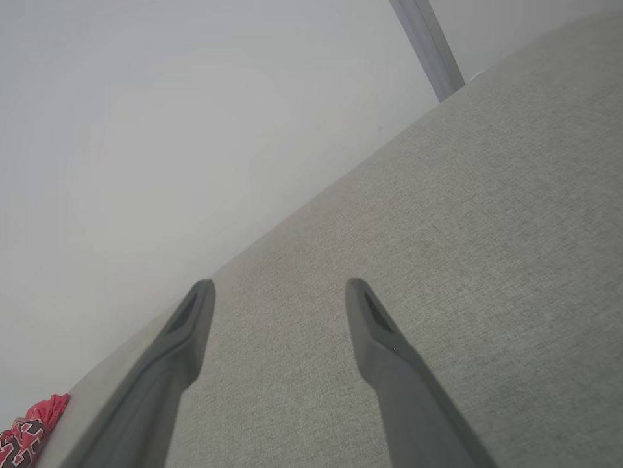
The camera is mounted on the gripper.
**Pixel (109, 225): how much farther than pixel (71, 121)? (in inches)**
3.8

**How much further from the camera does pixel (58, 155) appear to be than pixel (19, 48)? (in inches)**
3.3

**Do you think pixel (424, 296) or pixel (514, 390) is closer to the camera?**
pixel (514, 390)

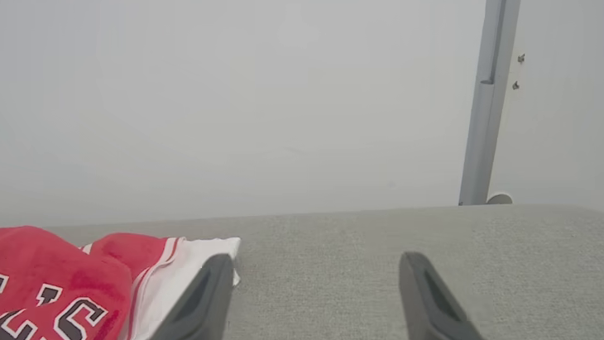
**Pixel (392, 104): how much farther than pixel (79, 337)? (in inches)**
13.4

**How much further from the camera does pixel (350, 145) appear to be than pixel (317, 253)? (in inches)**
8.8

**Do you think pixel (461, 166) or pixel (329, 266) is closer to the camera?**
pixel (329, 266)

